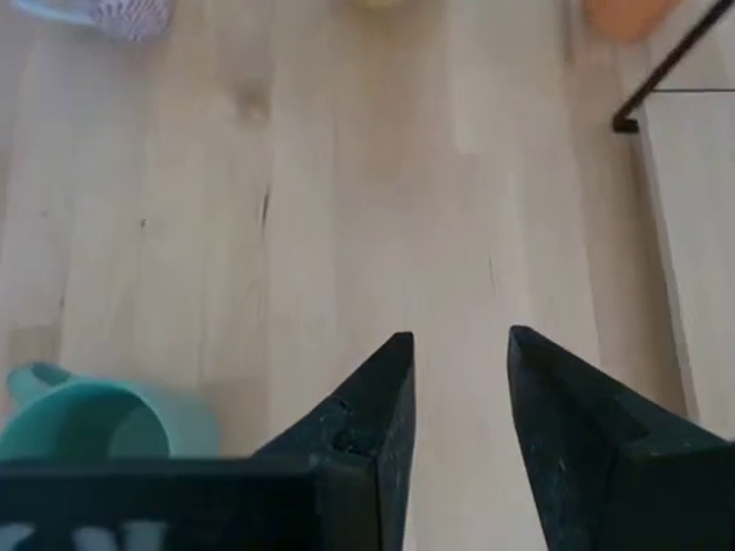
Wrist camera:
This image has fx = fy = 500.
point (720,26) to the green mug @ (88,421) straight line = 57.0 cm
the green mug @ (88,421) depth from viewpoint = 29.9 cm
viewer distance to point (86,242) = 37.3 cm
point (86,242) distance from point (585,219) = 37.0 cm
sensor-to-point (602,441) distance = 6.1 cm
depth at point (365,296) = 35.8 cm
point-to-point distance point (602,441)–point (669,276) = 31.2 cm
